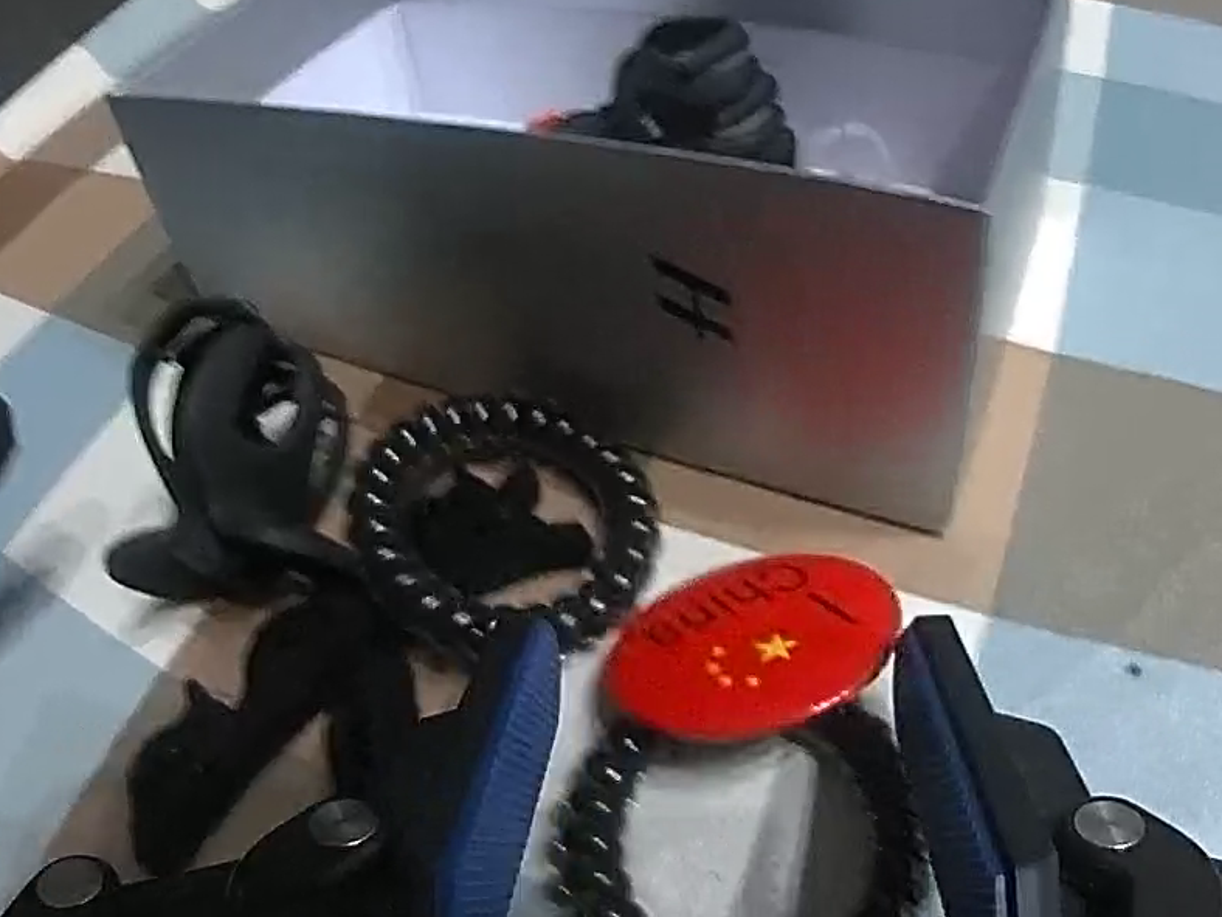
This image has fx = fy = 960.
Input: Would someone who claims the grey box at (338,163) lies right of the image centre be mistaken?
Output: Yes
Input: Where would you grab the grey box at (338,163), its right or left side, to pull it out toward the nearest side edge of the image?
Output: Left
